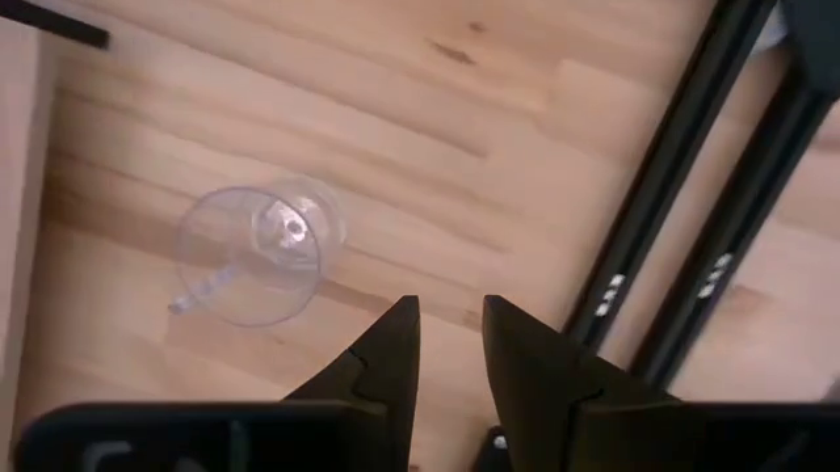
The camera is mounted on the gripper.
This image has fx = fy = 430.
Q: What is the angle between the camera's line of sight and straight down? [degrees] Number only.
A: 12
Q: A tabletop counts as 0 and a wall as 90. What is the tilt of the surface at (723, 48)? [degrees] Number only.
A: 3
